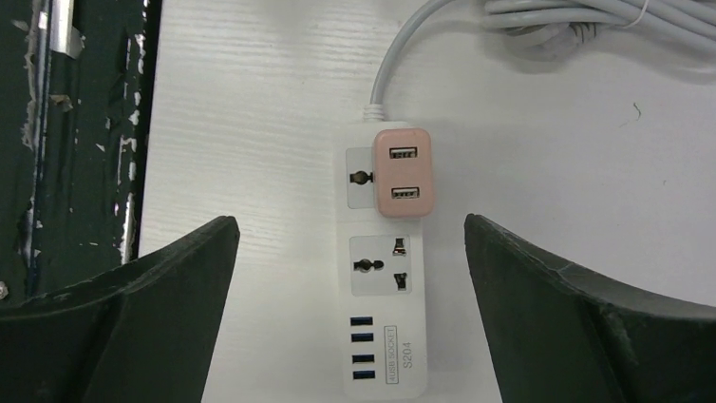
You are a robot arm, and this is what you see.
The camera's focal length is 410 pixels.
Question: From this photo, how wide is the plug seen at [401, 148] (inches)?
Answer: 1.0 in, roughly.

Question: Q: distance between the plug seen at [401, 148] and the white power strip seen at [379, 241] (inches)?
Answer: Around 2.6 in, point to point.

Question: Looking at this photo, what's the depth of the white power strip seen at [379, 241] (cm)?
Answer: About 22.9 cm.

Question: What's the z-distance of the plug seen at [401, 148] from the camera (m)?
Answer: Roughly 0.185 m.

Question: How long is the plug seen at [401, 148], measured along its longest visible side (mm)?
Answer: Best guess, 40 mm.

